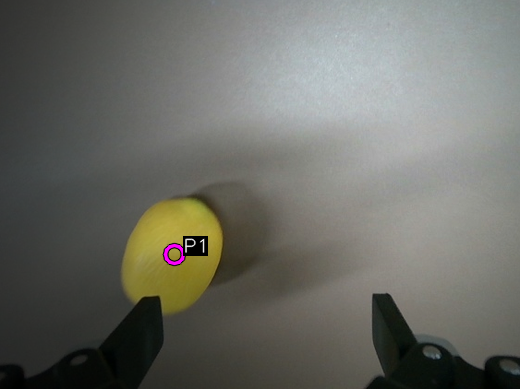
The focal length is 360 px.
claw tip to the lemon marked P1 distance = 8.7 centimeters
